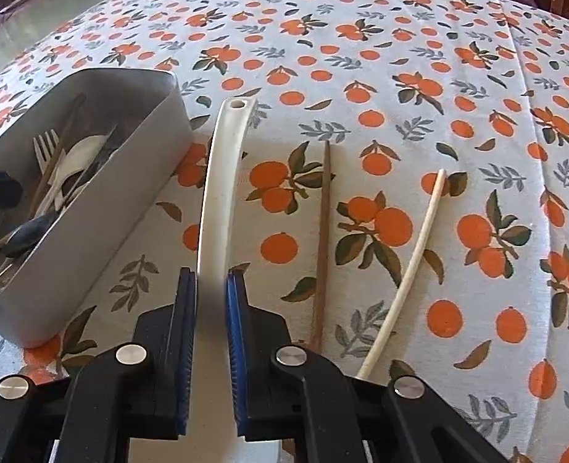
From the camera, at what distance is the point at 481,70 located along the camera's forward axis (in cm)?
32.6

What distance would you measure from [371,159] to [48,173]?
0.796ft

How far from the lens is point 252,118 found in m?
0.29

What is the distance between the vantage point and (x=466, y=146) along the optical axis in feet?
0.85

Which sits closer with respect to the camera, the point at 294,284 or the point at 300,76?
the point at 294,284

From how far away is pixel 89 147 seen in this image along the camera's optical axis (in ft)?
0.84

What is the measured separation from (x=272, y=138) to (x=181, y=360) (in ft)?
0.71

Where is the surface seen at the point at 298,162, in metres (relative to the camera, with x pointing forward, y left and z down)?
(0.259, -0.010, -0.047)

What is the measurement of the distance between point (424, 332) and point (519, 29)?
0.46 m

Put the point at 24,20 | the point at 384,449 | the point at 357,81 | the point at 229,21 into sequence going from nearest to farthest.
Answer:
the point at 384,449
the point at 357,81
the point at 229,21
the point at 24,20

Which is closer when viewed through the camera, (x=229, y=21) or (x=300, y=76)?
(x=300, y=76)

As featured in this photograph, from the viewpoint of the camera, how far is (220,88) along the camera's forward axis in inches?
12.72

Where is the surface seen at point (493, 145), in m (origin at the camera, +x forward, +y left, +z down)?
(0.259, -0.166, -0.060)

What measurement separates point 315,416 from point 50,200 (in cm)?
24.5

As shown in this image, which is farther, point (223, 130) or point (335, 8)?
point (335, 8)

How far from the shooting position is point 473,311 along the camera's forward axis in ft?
0.61

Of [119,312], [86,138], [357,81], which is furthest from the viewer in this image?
[357,81]

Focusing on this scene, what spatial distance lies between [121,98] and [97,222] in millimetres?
142

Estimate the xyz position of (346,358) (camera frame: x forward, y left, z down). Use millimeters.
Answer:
(177, -32, 61)

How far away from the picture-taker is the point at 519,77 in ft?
1.04

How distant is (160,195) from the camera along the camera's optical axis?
247 mm

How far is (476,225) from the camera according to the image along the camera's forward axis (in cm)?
21.8

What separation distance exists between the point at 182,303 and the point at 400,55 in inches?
13.65
